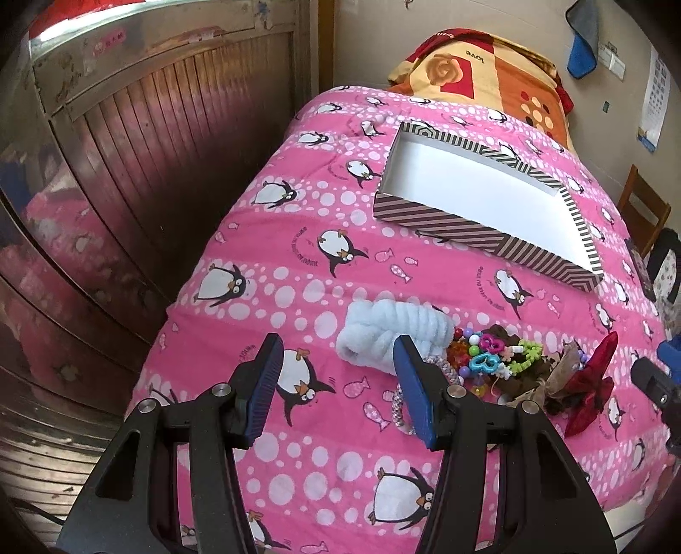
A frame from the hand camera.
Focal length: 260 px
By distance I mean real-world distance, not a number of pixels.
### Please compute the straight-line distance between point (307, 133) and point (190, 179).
A string stretched from point (307, 133) to point (190, 179) would measure 0.202 m.

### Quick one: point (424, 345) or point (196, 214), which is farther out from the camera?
Depth comparison of point (196, 214) and point (424, 345): the farther is point (196, 214).

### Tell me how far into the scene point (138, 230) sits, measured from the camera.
Point (138, 230) has a depth from the camera of 0.264 m.

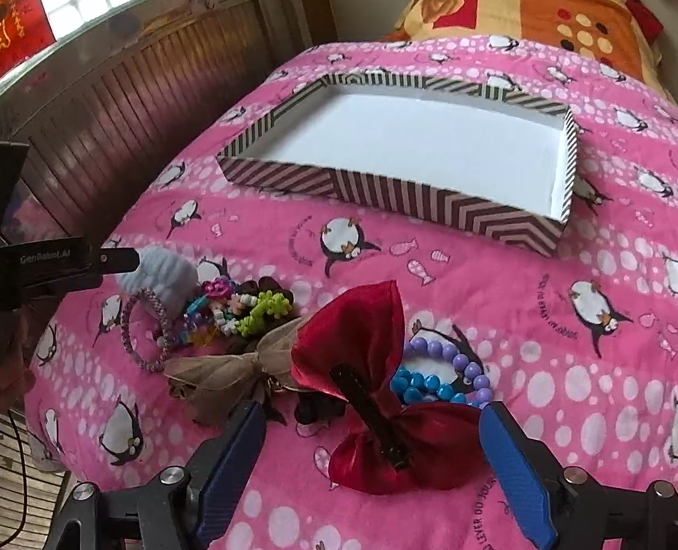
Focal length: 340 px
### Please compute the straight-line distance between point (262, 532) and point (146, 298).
A string stretched from point (262, 532) to point (146, 298) would measure 0.177 m.

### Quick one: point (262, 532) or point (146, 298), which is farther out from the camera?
Depth comparison of point (146, 298) and point (262, 532): the farther is point (146, 298).

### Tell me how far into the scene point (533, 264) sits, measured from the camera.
Point (533, 264) has a depth from the camera of 0.211 m.

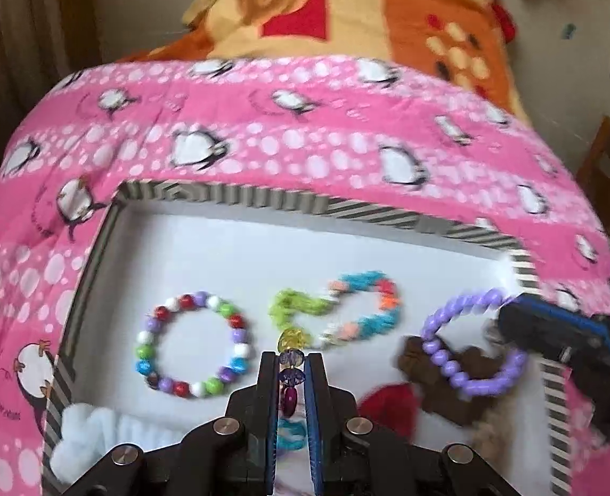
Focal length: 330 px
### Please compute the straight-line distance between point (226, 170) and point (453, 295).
A string stretched from point (226, 170) to point (453, 295) would measure 0.210 m.

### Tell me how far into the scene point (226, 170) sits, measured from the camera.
Point (226, 170) has a depth from the camera of 0.264 m.

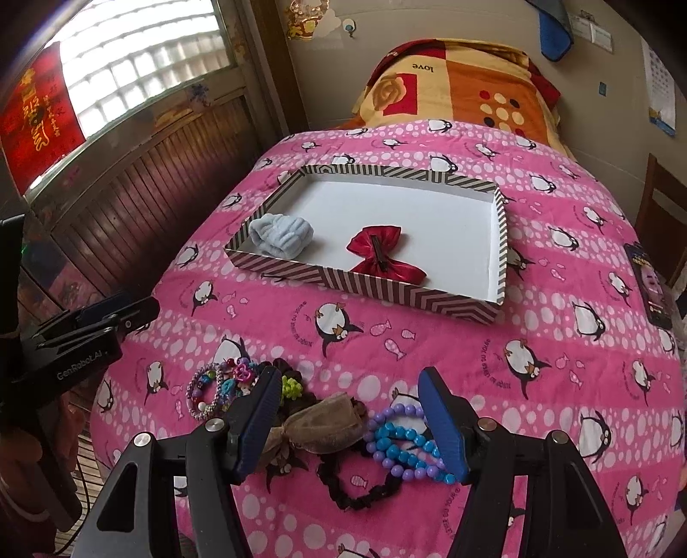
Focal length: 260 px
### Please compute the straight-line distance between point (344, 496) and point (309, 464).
A string stretched from point (344, 496) to point (309, 464) would measure 0.042 m.

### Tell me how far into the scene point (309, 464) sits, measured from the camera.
Point (309, 464) has a depth from the camera of 0.187 m.

